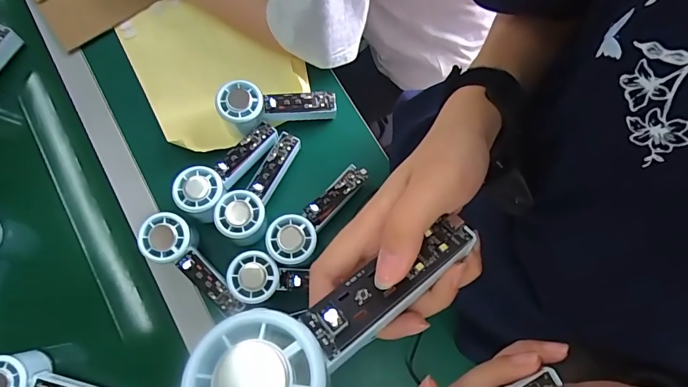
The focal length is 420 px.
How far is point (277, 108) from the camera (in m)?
0.533
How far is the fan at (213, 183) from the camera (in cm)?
53.2
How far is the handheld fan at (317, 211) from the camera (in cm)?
51.1
